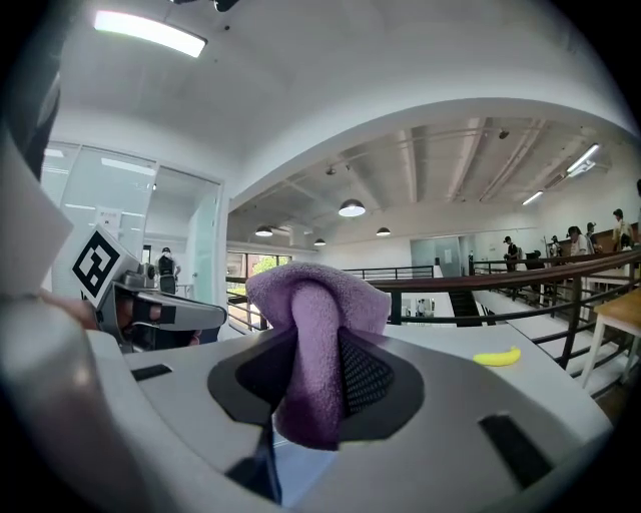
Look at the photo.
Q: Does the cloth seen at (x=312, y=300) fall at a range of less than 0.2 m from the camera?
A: yep
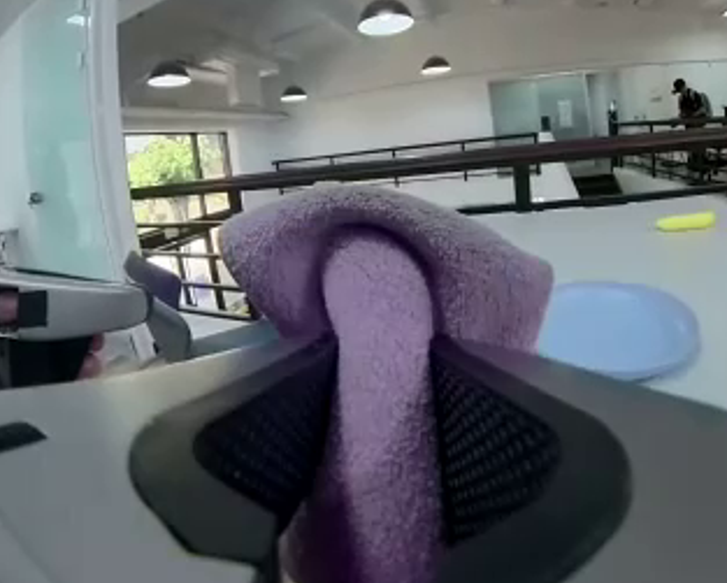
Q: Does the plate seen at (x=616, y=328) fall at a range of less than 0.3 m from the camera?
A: nope
